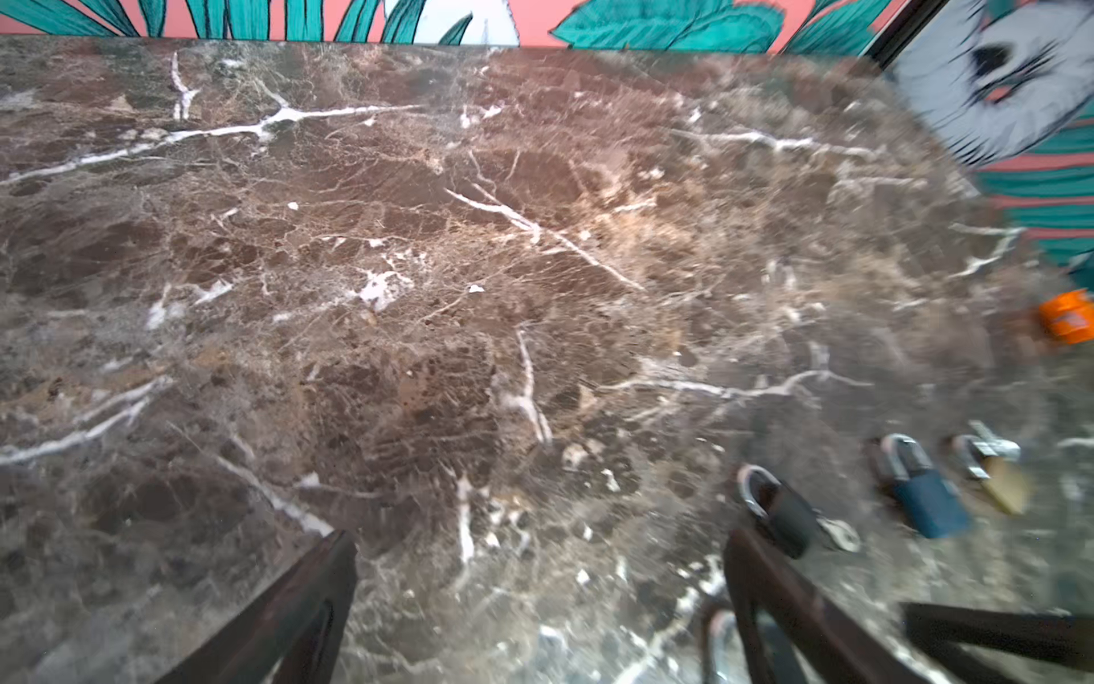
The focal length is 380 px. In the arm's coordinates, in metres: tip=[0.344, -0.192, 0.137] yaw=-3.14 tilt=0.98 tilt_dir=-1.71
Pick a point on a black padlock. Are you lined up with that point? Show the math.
Black padlock: at (778, 518)
Spot straight below the gripper: (483, 553)
Error right in the picture ≈ 0.174 m
Error up in the picture ≈ 0.015 m
Picture right, in the arm's axes = (cos(yaw), sin(yaw)) = (cos(-3.14), sin(-3.14)) = (-1.000, -0.002)
Picture up, in the arm's axes = (-sin(yaw), cos(yaw)) = (0.002, -1.000)
Move = error right × picture right + error up × picture up = 0.174 × (-1.000, -0.002) + 0.015 × (0.002, -1.000) = (-0.174, -0.015) m
New position = tip + move = (0.344, -0.192) + (-0.174, -0.015) = (0.170, -0.207) m
Length of the move = √((-0.174)² + (-0.015)²) = 0.175 m
Lined up (within 0.02 m)? 0.175 ≥ 0.02, so no
